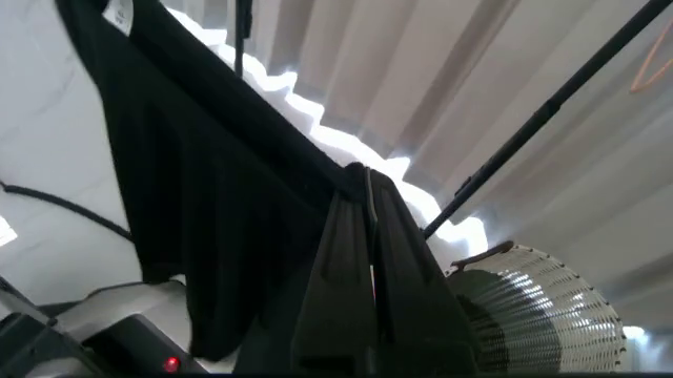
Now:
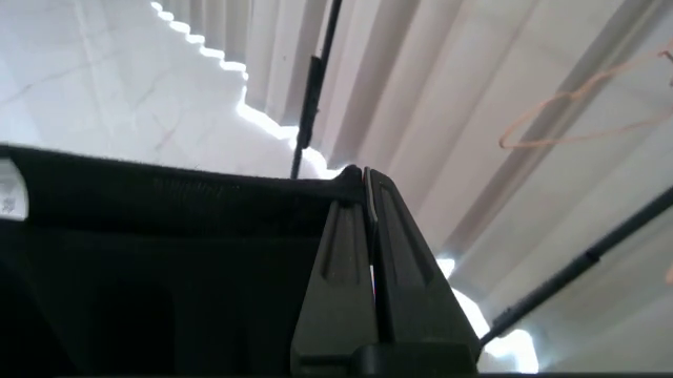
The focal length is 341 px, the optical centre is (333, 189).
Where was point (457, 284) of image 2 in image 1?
[414, 181]
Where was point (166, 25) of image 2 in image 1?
out of view
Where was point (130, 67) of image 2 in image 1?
out of view
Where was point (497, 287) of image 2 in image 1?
[453, 175]
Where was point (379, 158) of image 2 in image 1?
[328, 55]
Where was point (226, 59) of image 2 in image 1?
out of view
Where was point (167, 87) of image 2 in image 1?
out of view
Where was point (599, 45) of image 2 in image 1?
out of view
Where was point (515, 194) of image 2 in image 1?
[470, 77]
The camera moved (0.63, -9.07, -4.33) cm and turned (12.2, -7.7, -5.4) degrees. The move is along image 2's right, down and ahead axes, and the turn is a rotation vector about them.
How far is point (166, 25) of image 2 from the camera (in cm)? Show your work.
In image 1: out of view, so can't triangulate
Depth ~ 221.5 cm
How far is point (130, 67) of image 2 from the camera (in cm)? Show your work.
In image 1: out of view, so can't triangulate
Depth ~ 185.5 cm
